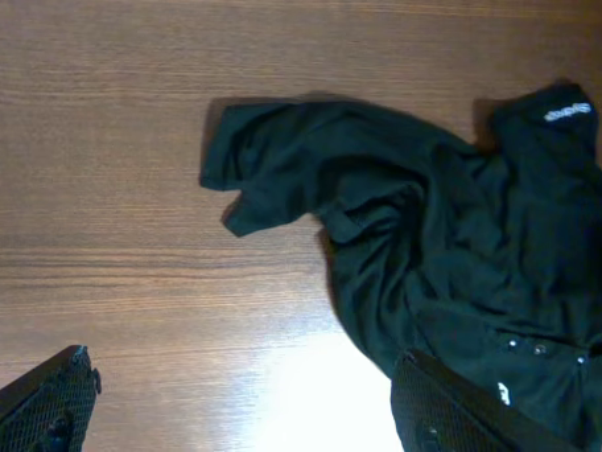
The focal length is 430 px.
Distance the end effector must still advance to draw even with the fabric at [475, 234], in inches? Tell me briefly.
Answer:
13.2 inches along the approach axis.
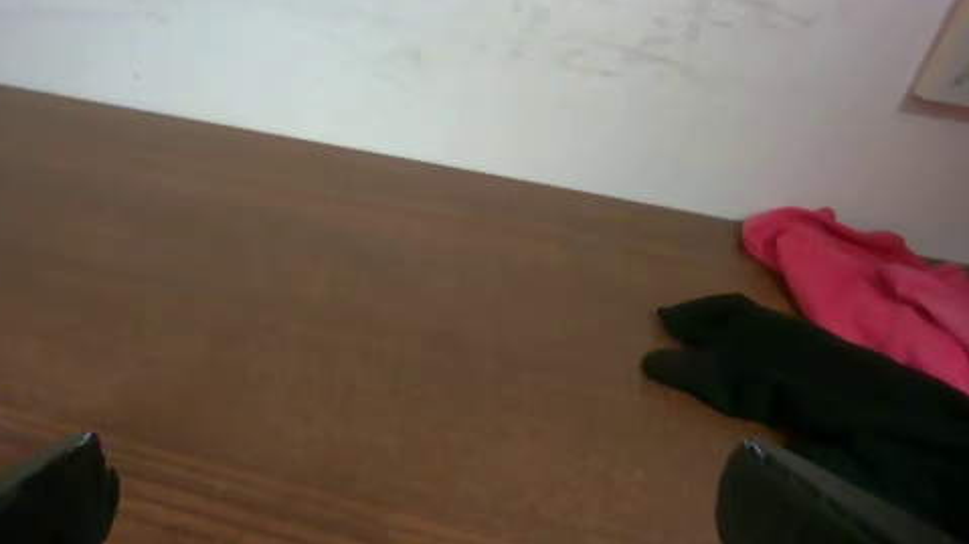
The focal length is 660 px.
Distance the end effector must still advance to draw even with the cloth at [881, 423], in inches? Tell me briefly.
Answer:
7.8 inches along the approach axis.
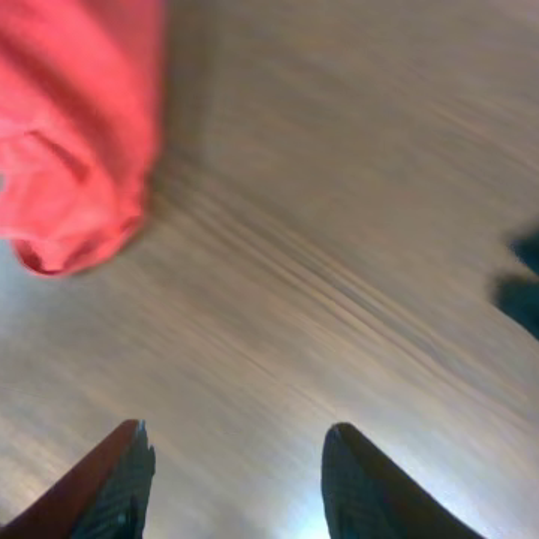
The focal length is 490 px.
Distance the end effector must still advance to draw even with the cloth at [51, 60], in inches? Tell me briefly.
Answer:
12.3 inches along the approach axis.
